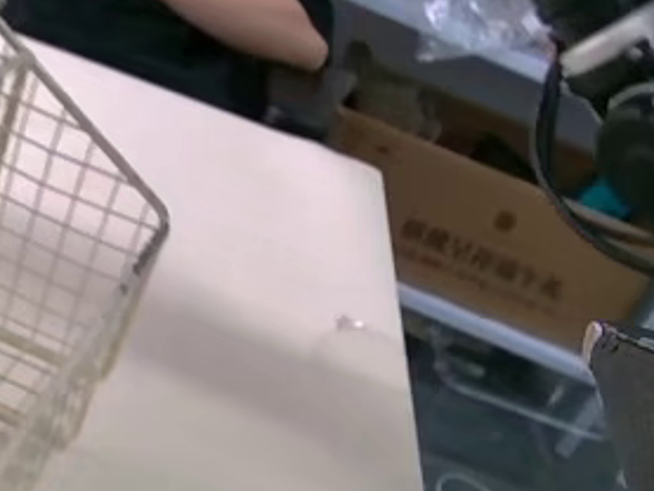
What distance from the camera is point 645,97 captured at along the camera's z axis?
41.5 cm

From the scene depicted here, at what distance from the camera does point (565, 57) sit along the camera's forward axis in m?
0.44

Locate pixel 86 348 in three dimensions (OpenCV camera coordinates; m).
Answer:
(-0.083, 0.035, 0.310)

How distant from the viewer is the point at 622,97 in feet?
1.39

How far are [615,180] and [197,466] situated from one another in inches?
8.94

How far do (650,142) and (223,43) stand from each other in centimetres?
78.1

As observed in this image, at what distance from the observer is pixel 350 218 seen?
27.03 inches

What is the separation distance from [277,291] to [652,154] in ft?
0.71

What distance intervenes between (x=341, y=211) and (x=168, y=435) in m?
0.32

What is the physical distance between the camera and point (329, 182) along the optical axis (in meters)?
0.73

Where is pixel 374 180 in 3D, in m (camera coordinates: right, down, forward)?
(0.035, -0.053, 0.773)

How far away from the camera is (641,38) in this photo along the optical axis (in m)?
0.41

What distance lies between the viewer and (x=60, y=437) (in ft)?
1.20

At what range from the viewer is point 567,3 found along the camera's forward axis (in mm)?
419

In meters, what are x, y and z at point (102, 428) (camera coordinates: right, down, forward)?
(-0.096, 0.078, 0.384)

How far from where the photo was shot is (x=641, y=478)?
9.7cm
